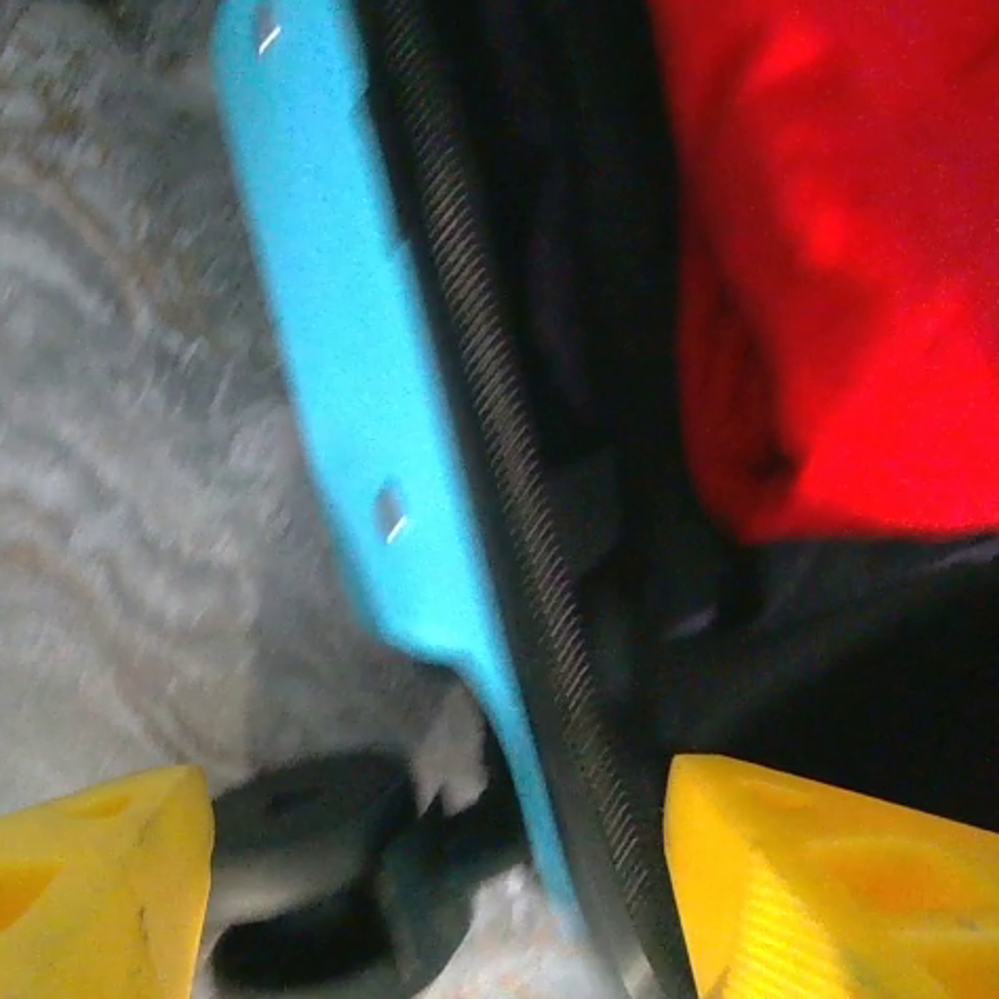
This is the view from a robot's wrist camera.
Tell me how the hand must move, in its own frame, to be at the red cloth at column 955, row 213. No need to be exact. I'd say 9 centimeters to the right, 5 centimeters up and 8 centimeters forward.
